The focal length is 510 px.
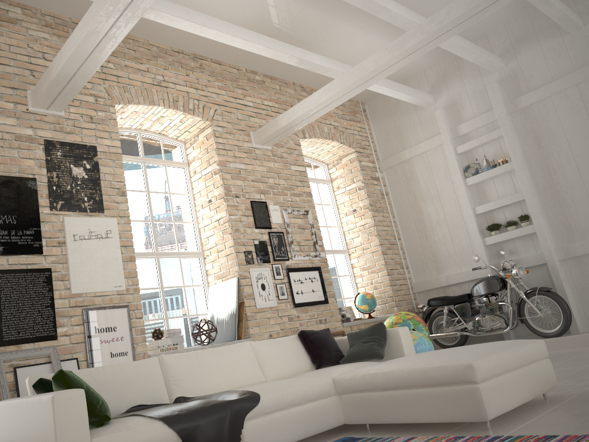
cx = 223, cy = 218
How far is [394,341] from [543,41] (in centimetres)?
552

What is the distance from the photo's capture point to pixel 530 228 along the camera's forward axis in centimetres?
730

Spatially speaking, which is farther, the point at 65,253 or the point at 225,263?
the point at 225,263

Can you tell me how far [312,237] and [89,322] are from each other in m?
3.67

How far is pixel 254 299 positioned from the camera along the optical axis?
6.43 metres

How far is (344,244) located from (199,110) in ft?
12.4

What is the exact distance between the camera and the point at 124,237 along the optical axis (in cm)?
554

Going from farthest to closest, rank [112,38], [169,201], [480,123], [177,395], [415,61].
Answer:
[415,61] → [480,123] → [169,201] → [112,38] → [177,395]

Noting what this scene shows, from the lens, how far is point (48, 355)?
4.66 metres

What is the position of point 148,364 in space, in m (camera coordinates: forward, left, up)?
(3.83, 0.56, -1.09)

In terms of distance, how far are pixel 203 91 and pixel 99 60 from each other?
2.47m

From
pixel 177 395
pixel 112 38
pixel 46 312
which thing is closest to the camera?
pixel 177 395

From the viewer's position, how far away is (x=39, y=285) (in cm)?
478

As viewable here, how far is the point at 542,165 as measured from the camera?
7320 mm

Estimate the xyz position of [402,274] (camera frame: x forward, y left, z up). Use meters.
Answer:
(8.68, -3.03, -0.95)

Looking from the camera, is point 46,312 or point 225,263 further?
point 225,263

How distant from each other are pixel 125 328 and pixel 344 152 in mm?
5441

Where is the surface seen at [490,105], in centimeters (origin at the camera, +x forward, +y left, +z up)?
(790, -411, 174)

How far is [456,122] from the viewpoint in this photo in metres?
8.29

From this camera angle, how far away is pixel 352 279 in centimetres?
888

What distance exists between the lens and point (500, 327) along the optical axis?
7.24 m

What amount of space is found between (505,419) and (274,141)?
190 inches

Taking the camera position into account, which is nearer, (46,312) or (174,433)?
(174,433)
